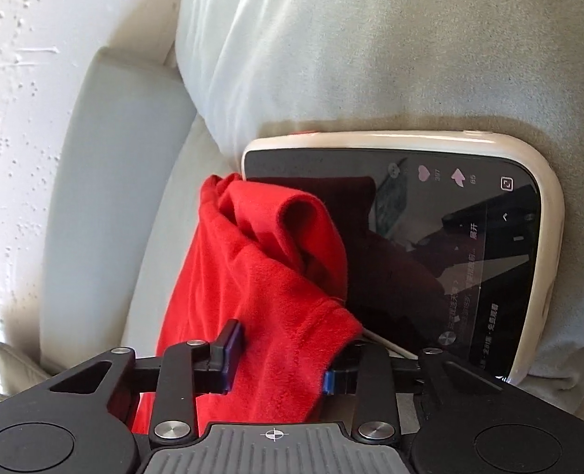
The camera's distance to the surface at column 138, row 17 is greater than its distance to the surface at column 344, row 58 by 45.6 cm.
The straight-line distance between the surface at column 344, row 58 and the red cloth at column 266, row 293 is 8.4 cm.
The distance from the camera to the red cloth at column 266, row 293 comes out to 11.1 cm.
As the crow flies, the surface at column 106, row 245 to the surface at column 138, row 17 is 48.7 cm.
In this image, the depth of the surface at column 12, row 371 is roughly 73.2 cm.
Depth-wise, the surface at column 106, row 245 exceeds the surface at column 372, row 44 by 54.3 cm.
The surface at column 40, row 319 has a depth from the camera of 73.9 cm.
